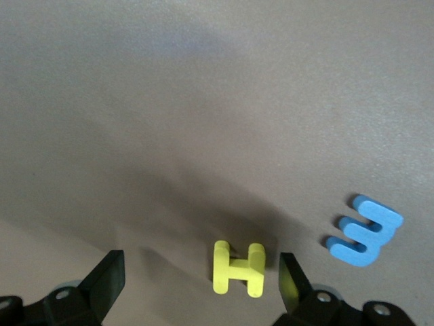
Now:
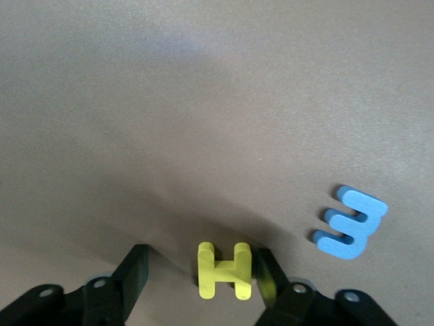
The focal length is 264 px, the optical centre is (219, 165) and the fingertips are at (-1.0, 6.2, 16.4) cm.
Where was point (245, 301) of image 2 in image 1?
[256, 298]
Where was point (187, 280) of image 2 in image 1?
[201, 275]
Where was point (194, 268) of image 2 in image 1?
[210, 265]
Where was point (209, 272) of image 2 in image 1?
[223, 269]
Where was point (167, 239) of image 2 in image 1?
[181, 230]
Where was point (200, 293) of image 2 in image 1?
[214, 288]
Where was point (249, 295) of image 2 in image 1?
[261, 293]
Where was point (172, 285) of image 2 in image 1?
[186, 278]
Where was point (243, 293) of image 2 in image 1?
[254, 291]
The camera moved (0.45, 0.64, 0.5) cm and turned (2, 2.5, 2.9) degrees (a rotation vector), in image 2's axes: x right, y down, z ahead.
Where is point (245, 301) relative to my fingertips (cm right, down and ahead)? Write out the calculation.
Match in image 1: (256, 298)
Lens distortion: small
Without the rotation = (256, 298) rotated by (-2, -2.5, -2.9) degrees = (252, 307)
Shift in x = 252 - 245 = 7 px, too small to triangulate
Estimated depth ≈ 15.5 cm
Right of the camera = (x - centre x) * depth / focal length = (245 - 219) * 15.5 / 264 = 1.5 cm
Down from the camera = (y - centre y) * depth / focal length = (301 - 165) * 15.5 / 264 = 8.0 cm
From the fingertips = (right, down, depth) - fingertips = (1.5, 8.0, 15.5) - (-1.0, 6.2, 16.4) = (2.5, 1.8, -0.9) cm
Would the fingertips close on that exact spot? maybe
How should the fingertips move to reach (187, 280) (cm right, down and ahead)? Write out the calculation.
Match in image 1: (201, 275)
Lens distortion: small
Without the rotation = (201, 275) rotated by (-2, -2.5, -2.9) degrees = (195, 287)
Shift in x = 195 - 187 = 8 px, too small to triangulate
Estimated depth ≈ 15.3 cm
Right of the camera = (x - centre x) * depth / focal length = (187 - 219) * 15.3 / 264 = -1.9 cm
Down from the camera = (y - centre y) * depth / focal length = (280 - 165) * 15.3 / 264 = 6.7 cm
From the fingertips = (right, down, depth) - fingertips = (-1.9, 6.7, 15.3) - (-1.0, 6.2, 16.4) = (-0.9, 0.5, -1.1) cm
Would the fingertips close on that exact spot? yes
